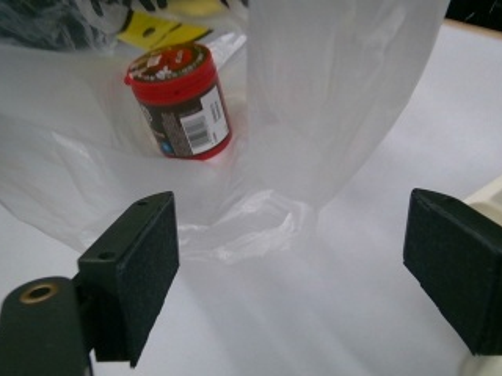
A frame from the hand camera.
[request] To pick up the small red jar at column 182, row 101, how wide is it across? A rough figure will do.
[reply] 6 centimetres
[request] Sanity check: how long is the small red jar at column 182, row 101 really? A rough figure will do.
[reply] 9 centimetres
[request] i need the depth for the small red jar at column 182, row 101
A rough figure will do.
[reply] 25 centimetres
